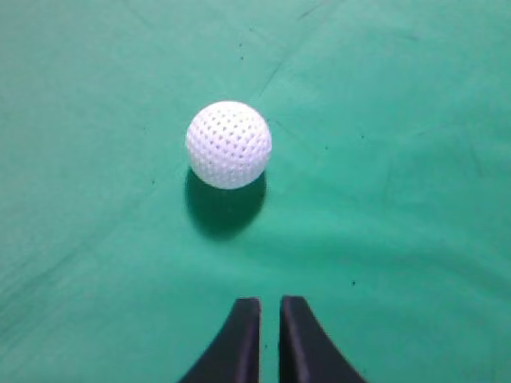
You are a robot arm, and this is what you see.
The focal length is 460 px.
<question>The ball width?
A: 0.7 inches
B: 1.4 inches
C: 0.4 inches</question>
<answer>B</answer>
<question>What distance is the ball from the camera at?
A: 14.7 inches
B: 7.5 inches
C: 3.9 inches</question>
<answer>B</answer>
